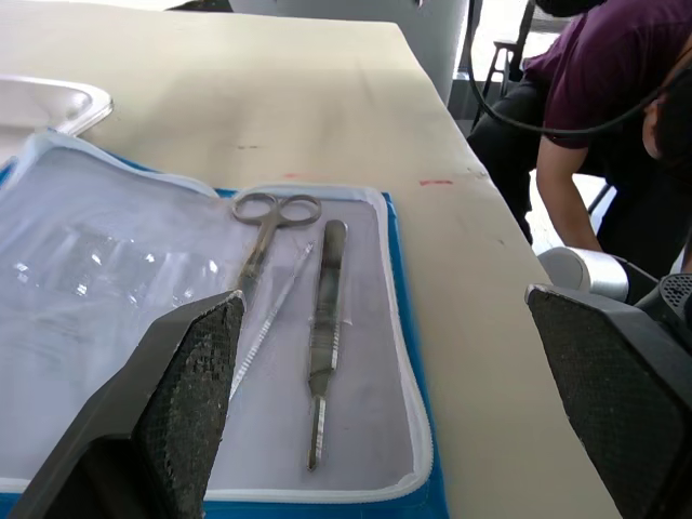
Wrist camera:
Operator: Roughly how far is the surface at (x=329, y=338) from the surface at (x=116, y=167) in the actual scene?
Robot: around 143 millimeters
Operator: What distance is the surface at (x=657, y=18) from the camera at?
Robot: around 669 millimeters
Operator: What depth does the camera see the surface at (x=668, y=487) at?
Robot: around 59 millimeters
Operator: camera to the surface at (x=116, y=167) distance pls
Robot: around 208 millimeters
